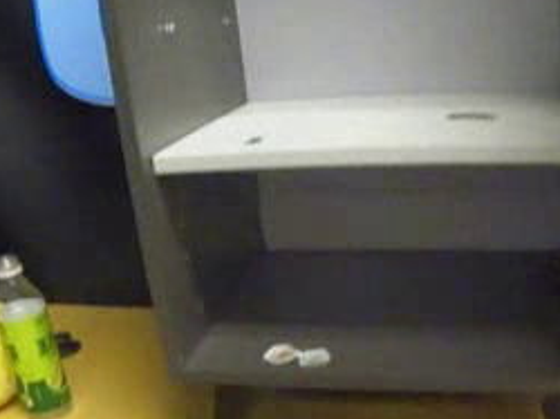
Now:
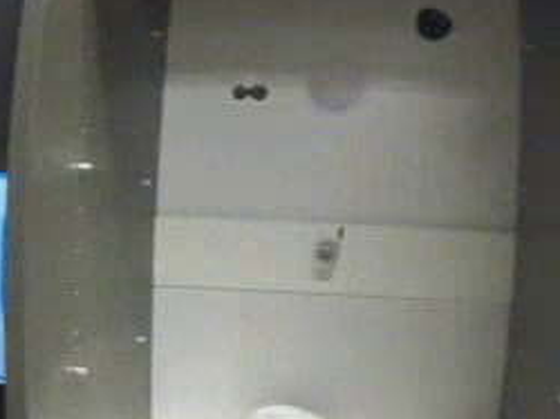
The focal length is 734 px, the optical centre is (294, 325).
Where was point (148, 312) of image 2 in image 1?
[231, 0]
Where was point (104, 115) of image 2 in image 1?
out of view
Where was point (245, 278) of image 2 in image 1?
out of view
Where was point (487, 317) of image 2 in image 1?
out of view
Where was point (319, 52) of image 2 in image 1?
out of view
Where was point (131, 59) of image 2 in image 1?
out of view
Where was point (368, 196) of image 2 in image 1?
out of view
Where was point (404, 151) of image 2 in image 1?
out of view
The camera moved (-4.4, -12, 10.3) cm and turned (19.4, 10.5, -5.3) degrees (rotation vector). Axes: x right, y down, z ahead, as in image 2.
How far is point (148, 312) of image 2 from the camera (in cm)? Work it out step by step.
Match in image 1: (231, 0)
Lens distortion: too large to triangulate
Depth ≈ 69.8 cm
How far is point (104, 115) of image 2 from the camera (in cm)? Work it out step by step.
Match in image 1: out of view, so can't triangulate
Depth ≈ 52.7 cm
